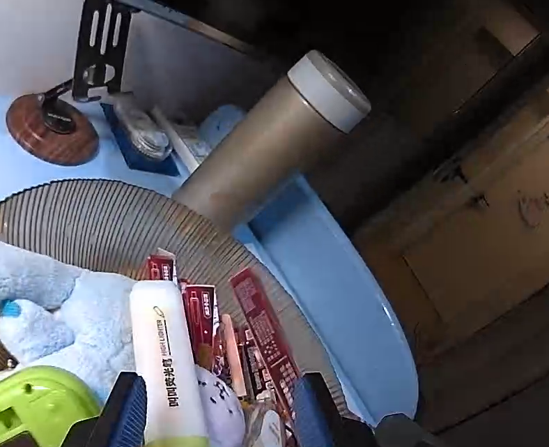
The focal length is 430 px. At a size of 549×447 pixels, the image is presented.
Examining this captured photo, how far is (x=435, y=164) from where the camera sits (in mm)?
1651

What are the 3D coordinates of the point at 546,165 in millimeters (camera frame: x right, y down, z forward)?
(2248, -533, 2992)

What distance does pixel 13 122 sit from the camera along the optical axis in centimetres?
30.9

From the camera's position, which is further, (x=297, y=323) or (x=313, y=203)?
(x=313, y=203)

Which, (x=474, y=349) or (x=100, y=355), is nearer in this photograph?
(x=100, y=355)

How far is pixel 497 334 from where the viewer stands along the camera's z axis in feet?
6.914

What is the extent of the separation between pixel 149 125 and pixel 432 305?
3368 mm

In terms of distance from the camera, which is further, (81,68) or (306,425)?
(81,68)

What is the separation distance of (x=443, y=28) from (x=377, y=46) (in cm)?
13.7

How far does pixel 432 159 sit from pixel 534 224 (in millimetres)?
2091

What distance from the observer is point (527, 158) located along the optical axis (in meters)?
3.056

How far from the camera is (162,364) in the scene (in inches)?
6.16

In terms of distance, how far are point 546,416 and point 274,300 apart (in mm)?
1786

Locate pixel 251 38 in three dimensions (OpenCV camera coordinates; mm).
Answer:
(-15, -145, 314)

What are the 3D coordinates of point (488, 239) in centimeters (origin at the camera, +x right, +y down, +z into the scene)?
(177.9, 8.6, 323.1)

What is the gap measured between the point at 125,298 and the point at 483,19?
627 millimetres

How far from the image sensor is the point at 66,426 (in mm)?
107

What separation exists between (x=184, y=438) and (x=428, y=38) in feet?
1.748

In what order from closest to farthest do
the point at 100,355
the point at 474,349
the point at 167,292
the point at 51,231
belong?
1. the point at 100,355
2. the point at 167,292
3. the point at 51,231
4. the point at 474,349

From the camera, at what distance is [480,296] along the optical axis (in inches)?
129.30

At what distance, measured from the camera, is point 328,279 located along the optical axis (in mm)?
460

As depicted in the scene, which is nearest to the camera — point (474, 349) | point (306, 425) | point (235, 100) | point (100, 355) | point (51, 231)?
point (306, 425)

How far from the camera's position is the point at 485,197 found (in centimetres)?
323.1
